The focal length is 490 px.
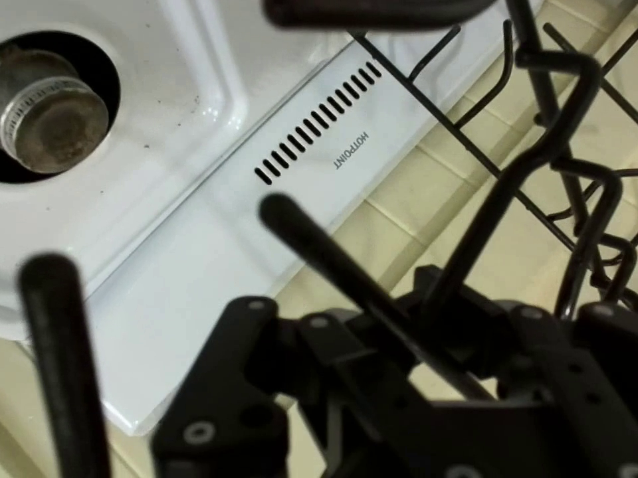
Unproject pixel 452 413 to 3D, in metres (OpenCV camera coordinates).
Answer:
(0.023, 0.031, 0.084)

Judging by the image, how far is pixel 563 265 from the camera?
455 millimetres

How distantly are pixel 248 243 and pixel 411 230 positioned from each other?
0.551 feet

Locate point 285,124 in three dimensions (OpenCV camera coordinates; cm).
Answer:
(-3.0, -10.3, 44.0)

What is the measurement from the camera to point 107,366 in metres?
0.39

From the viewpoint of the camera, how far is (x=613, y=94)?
482mm

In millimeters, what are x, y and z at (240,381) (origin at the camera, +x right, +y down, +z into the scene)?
(-16, 29, 99)

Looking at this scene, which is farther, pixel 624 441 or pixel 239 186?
pixel 239 186

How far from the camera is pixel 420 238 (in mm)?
485

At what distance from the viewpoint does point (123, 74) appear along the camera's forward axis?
326mm

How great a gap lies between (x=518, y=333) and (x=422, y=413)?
44mm

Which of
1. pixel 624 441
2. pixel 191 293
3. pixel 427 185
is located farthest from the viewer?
pixel 427 185

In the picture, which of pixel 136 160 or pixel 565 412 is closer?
pixel 565 412

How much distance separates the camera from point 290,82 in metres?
0.43

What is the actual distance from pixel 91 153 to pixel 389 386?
0.941ft

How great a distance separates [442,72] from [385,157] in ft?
0.36

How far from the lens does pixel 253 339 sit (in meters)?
0.11

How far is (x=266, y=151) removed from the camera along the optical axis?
0.43 m

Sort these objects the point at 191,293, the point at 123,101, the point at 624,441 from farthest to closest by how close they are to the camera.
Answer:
1. the point at 191,293
2. the point at 123,101
3. the point at 624,441

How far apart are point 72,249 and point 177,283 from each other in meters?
0.08

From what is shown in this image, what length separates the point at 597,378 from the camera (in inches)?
3.53

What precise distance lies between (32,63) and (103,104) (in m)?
0.04

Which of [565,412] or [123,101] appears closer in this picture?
[565,412]
